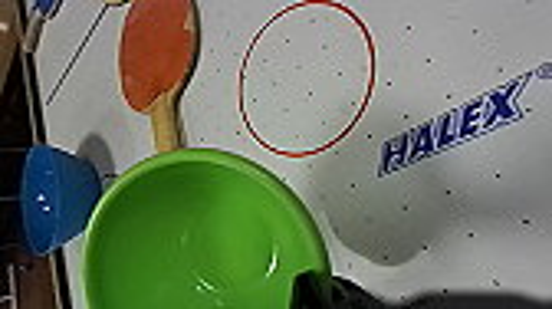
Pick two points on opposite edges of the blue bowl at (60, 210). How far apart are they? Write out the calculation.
True size ≈ 12.3 cm
Endpoints: (60, 152), (60, 244)
Apparent size = 244 - 152 = 92 px
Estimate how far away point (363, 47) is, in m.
0.205
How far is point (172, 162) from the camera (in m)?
0.124
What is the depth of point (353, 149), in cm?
20.7
